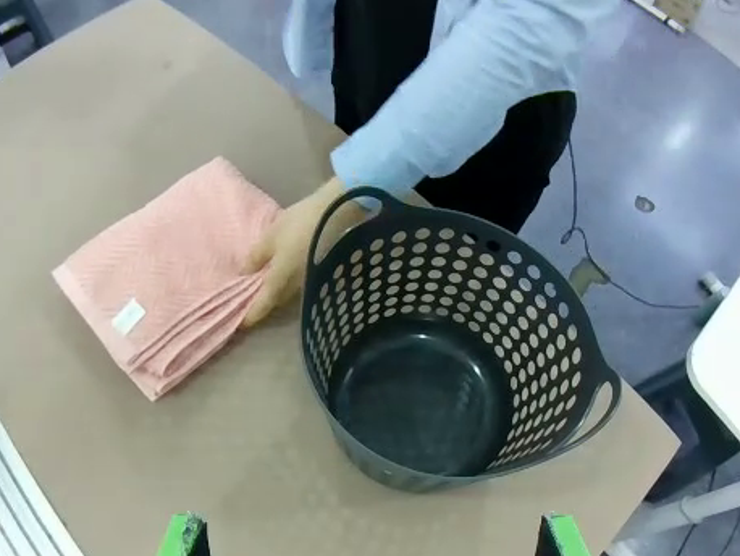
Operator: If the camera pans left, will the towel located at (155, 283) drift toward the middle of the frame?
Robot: yes
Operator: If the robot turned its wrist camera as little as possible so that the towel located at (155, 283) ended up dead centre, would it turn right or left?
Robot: left
